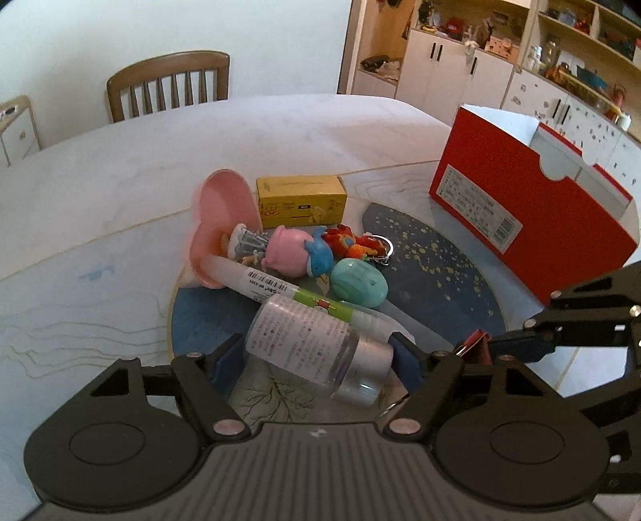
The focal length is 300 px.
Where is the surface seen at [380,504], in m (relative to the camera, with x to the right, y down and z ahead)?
(0.010, 0.037, 0.036)

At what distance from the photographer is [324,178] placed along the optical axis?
0.821 ft

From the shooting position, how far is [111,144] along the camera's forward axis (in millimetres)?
328

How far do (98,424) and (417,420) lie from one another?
0.246ft

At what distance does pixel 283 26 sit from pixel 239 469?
1309 millimetres

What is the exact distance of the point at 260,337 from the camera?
0.444ft

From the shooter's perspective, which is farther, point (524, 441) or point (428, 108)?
point (428, 108)

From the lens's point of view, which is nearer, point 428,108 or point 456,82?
point 456,82

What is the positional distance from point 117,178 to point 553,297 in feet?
1.338

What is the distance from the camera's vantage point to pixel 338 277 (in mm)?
194

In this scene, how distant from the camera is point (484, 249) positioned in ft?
0.881

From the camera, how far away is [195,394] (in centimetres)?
7.5

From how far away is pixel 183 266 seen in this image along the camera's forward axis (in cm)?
20.8

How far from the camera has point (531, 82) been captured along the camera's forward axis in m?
1.268

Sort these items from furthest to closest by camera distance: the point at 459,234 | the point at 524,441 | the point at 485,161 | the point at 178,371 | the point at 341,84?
the point at 341,84 > the point at 459,234 > the point at 485,161 > the point at 178,371 > the point at 524,441

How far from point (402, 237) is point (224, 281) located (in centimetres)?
15.9

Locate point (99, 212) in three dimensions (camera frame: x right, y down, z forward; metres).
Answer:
(-0.215, -0.056, 0.236)

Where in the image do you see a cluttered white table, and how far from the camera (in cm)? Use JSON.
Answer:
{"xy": [119, 180], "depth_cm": 27.4}
